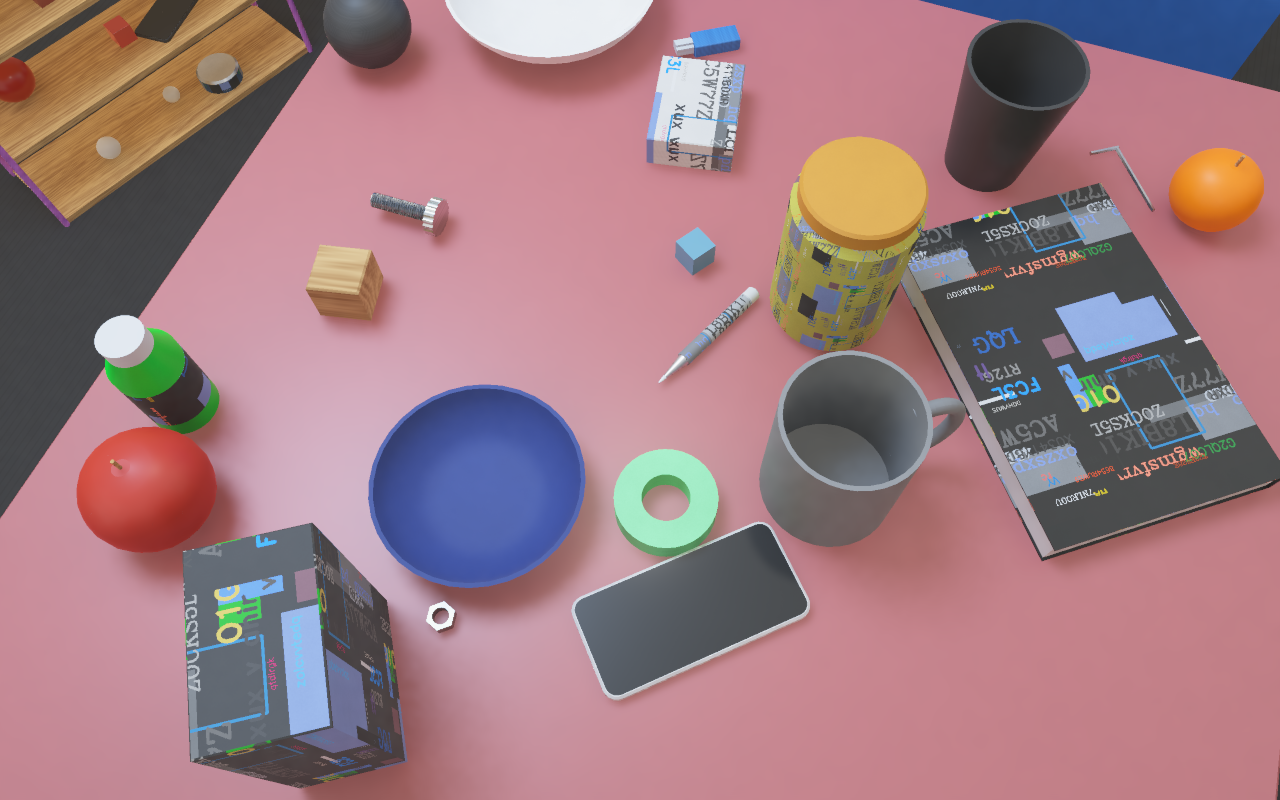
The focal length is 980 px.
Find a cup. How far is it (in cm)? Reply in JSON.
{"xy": [1019, 77], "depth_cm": 73.5}
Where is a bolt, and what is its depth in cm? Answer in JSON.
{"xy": [417, 211], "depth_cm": 73.5}
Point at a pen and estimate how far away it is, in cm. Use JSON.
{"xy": [712, 331], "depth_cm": 69.8}
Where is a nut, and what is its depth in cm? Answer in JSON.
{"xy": [437, 609], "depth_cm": 61.8}
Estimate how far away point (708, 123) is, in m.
0.757
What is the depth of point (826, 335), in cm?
67.7
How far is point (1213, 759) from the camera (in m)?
0.581
